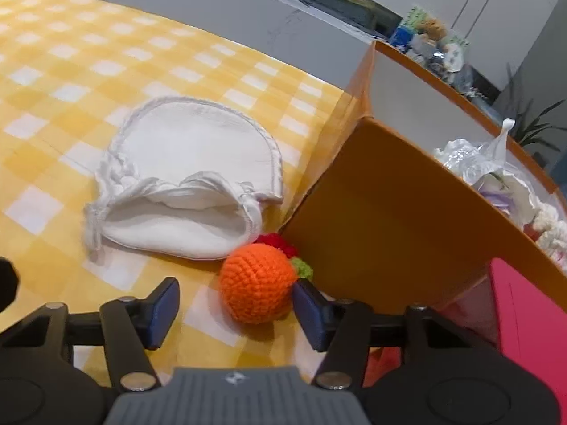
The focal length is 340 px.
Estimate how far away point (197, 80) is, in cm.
32.3
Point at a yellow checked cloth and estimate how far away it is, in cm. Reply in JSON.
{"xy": [10, 87], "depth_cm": 23.1}
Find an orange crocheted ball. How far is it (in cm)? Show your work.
Location: (258, 274)
Edges: (248, 244), (268, 321)
Size in the image = sqrt((268 - 248)^2 + (321 - 244)^2) = 80 px
Physical size ≈ 4.0 cm
Depth = focal length * physical size / size in the image = 340 * 4.0 / 80 = 17.0 cm
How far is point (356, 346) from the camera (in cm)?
7.3
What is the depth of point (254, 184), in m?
0.244
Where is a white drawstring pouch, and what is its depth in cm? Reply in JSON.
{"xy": [169, 196], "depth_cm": 18.7}
